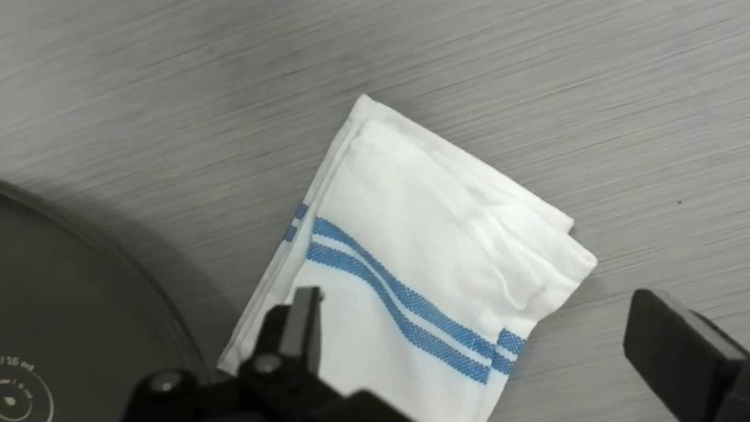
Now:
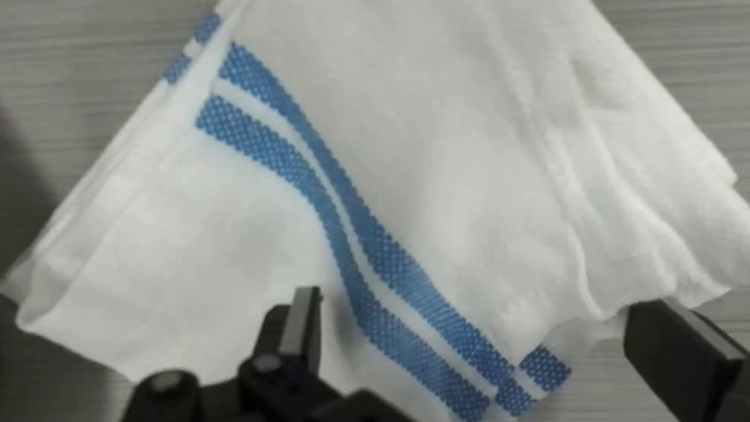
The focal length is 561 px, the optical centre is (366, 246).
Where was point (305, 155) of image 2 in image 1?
[360, 260]
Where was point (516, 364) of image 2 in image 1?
[495, 343]
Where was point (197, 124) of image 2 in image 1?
[307, 257]
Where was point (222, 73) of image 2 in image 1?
[314, 231]
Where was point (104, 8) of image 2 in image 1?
[250, 213]
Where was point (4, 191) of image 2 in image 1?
[210, 315]
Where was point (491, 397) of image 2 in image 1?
[489, 365]
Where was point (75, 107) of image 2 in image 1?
[241, 263]
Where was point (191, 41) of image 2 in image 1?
[294, 219]
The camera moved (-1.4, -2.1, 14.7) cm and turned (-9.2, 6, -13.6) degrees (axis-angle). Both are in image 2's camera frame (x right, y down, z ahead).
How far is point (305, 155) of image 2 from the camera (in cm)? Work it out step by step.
In image 1: (360, 260)
Lens distortion: small
With the camera's turn undone = (360, 260) rotated by (9.2, -6, 13.6) degrees = (309, 161)
Disparity in y = 161 - 155 = 6 px, too small to triangulate
Estimated depth ≈ 15.3 cm
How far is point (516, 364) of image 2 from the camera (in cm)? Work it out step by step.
In image 1: (495, 343)
Lens distortion: small
With the camera's turn undone = (495, 343) rotated by (9.2, -6, 13.6) degrees = (418, 272)
Disparity in x = 418 - 516 = -98 px
Pixels from centre = 418 - 366 = 52 px
Depth = (focal length × move right - pixels from centre × move ahead) / disparity = (561 × (-1.4) - 52 × 14.7) / (-98) = (-785.4 - 764.4) / (-98) = -1549.8 / (-98) = 15.8 cm
